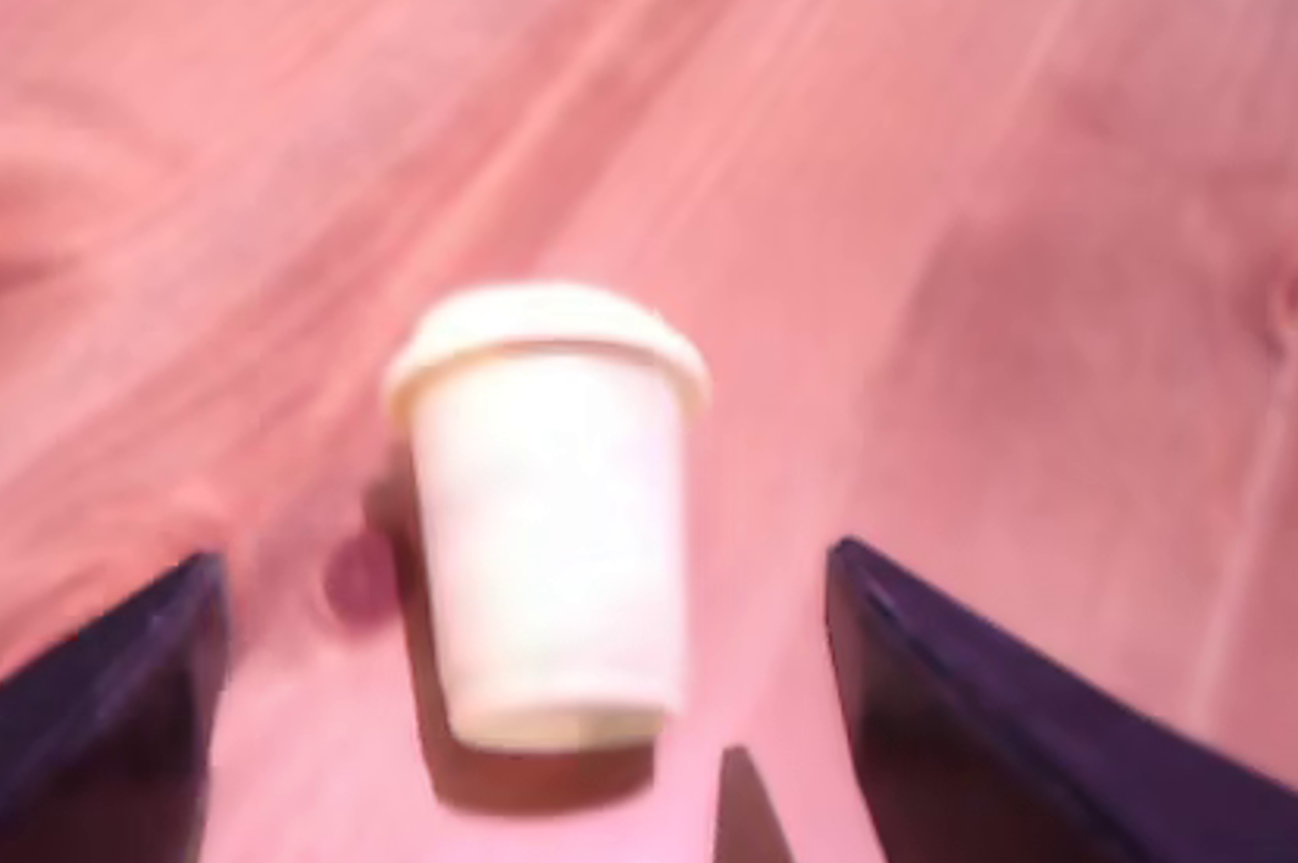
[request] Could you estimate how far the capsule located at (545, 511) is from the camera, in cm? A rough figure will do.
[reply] 14
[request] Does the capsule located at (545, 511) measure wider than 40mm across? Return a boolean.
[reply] false
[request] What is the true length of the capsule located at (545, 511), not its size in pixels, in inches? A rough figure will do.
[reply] 2
